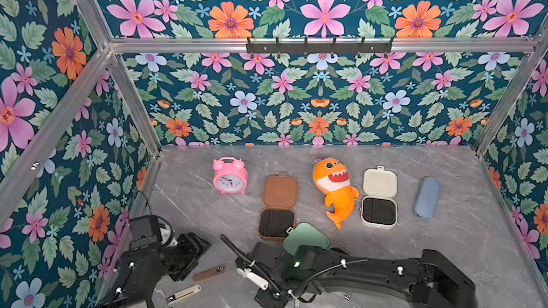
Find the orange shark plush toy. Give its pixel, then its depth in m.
(331, 177), 1.031 m
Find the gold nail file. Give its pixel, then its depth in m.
(176, 297), 0.878 m
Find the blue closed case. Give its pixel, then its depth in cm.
(429, 190), 108.8 cm
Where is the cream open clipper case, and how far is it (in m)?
(379, 201), 1.063 m
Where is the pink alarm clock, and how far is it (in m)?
(230, 175), 1.042 m
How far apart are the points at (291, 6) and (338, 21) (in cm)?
13.2
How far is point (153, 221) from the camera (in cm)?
74.7
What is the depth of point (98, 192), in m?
0.957
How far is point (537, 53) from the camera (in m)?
0.957
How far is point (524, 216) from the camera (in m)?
1.053
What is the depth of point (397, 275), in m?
0.513
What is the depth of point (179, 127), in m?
1.205
